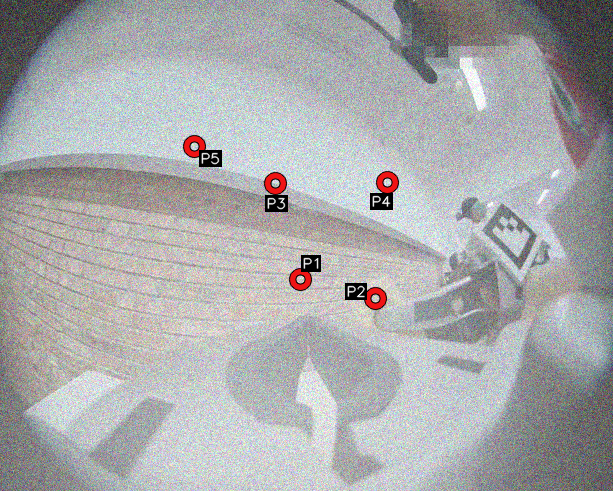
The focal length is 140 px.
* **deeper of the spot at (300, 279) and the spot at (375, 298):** the spot at (300, 279)
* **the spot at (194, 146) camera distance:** 402 millimetres
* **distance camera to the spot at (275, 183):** 535 millimetres
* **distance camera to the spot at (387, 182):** 1167 millimetres
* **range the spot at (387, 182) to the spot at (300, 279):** 1189 millimetres
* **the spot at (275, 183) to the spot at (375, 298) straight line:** 530 millimetres
